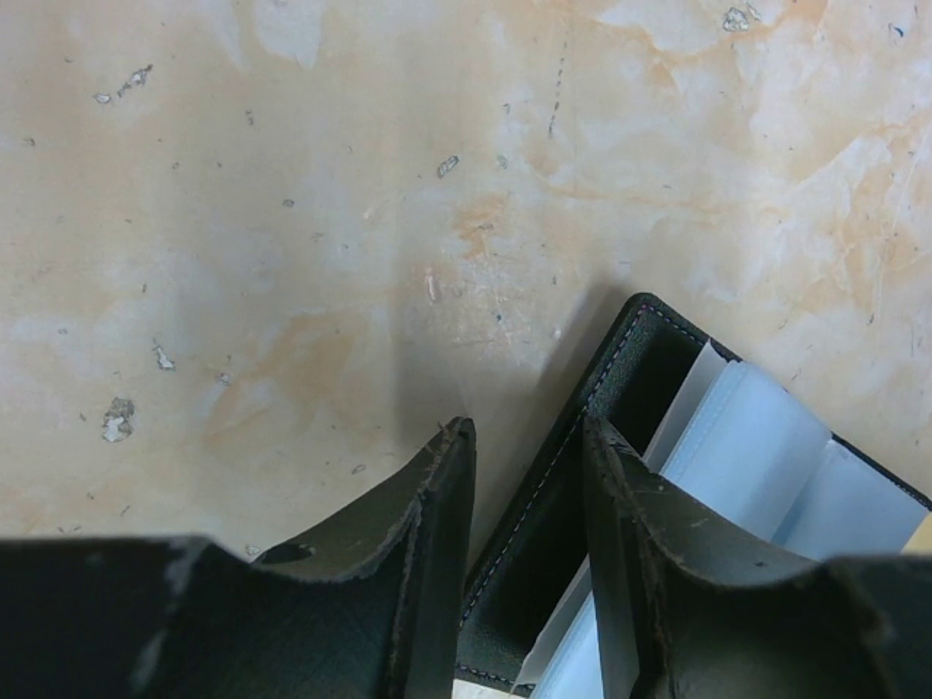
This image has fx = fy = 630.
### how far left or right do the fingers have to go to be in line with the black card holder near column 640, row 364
Right by 2.8cm.

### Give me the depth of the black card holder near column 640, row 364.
15.5cm.

